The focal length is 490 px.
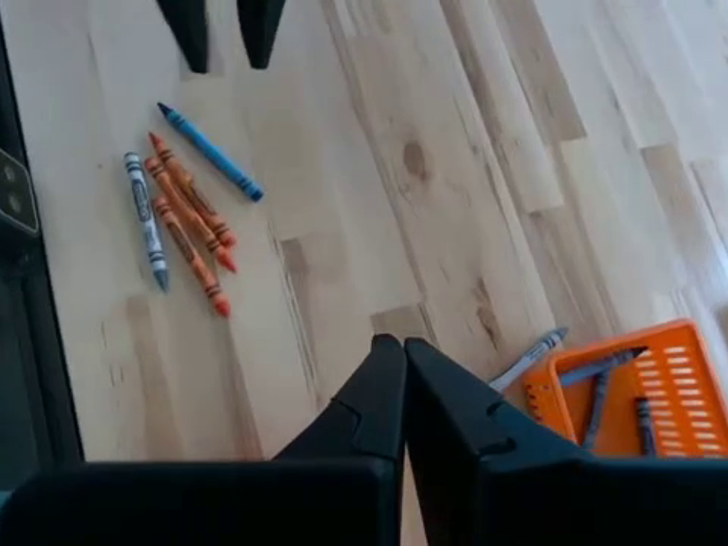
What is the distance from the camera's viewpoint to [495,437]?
0.208ft

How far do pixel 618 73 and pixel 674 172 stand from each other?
98 mm

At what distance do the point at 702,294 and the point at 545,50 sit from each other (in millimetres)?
237

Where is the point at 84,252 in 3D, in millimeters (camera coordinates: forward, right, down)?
(300, -172, -12)

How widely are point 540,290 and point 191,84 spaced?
28.7 centimetres

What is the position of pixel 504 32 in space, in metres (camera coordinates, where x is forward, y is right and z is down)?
(0.408, 0.116, -0.199)

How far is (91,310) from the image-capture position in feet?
0.963

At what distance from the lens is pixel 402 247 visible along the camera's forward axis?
1.132 feet

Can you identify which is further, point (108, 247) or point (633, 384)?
point (633, 384)

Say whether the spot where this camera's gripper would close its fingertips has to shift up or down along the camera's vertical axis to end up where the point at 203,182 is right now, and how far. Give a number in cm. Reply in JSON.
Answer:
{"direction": "up", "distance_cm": 7.8}

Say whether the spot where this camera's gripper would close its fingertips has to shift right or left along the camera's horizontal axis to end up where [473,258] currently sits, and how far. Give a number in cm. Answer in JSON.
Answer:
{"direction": "right", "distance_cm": 6.9}

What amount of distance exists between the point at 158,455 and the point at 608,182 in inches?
14.97

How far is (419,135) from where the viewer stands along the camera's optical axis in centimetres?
36.8

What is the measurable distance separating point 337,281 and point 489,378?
0.404 ft

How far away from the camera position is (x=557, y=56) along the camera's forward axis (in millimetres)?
414

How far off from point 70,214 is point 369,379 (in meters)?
0.292

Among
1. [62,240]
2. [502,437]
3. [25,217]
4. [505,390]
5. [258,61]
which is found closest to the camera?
[502,437]

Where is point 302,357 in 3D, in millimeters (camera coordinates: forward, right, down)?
(314, -39, 54)

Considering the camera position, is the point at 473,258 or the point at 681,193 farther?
the point at 681,193

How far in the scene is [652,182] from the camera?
405 millimetres

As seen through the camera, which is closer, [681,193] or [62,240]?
[62,240]

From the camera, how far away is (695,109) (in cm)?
43.4

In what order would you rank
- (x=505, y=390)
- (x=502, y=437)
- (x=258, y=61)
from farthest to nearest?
(x=505, y=390), (x=258, y=61), (x=502, y=437)

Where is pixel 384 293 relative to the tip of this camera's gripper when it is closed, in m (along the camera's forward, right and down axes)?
(0.226, 0.004, -0.005)

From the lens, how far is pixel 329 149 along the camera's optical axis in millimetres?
350

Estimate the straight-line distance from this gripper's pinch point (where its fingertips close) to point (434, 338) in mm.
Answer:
231

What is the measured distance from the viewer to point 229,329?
308mm
